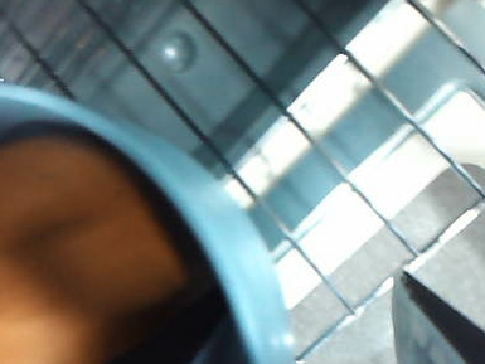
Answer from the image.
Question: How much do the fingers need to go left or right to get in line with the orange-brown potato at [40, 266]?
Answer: Left by 0.057m

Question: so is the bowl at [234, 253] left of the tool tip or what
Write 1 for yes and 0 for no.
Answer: 1

